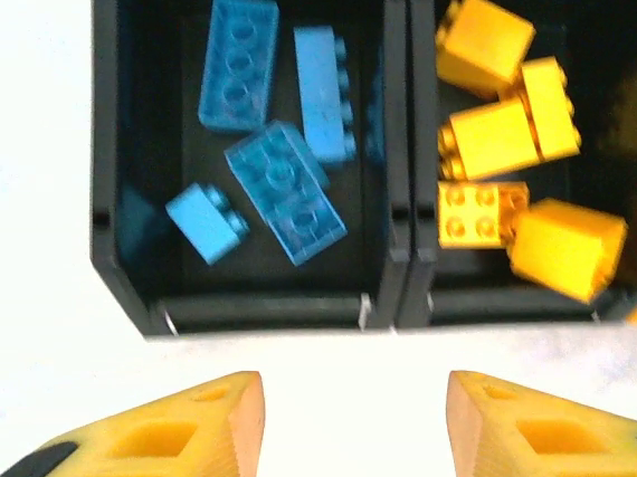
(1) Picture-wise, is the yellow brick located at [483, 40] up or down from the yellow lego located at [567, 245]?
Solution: up
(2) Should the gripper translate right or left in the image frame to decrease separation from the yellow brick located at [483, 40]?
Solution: right
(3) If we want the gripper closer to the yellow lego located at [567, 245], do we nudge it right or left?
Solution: right
